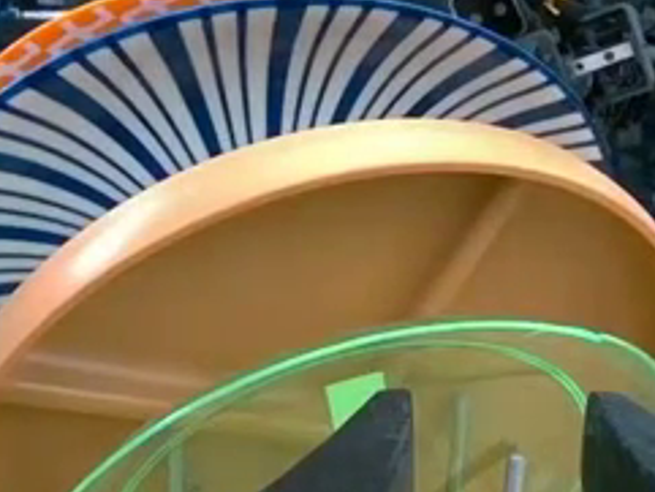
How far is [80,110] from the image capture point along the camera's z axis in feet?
0.715

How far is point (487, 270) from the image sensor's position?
0.629 feet

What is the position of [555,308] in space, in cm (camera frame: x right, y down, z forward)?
(5.3, 1.5, 20.1)

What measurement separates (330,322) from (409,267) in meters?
0.020

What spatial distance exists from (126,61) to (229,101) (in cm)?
2.7

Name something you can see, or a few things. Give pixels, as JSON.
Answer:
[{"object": "clear green dish", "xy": [449, 482]}]

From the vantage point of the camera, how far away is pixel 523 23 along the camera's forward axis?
56.2cm

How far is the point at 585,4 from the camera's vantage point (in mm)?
555

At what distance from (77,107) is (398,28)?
8.1 centimetres

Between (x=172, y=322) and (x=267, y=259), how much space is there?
0.075 feet

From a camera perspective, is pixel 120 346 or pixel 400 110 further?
pixel 400 110

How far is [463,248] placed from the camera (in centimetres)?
18.5

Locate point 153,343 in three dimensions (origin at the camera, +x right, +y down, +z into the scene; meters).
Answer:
(-0.035, 0.020, 0.180)

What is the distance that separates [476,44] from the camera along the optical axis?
23.2 centimetres

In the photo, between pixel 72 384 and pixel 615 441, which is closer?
pixel 615 441

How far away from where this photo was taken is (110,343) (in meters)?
0.177

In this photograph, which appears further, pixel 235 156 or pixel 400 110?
pixel 400 110

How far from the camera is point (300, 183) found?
158mm
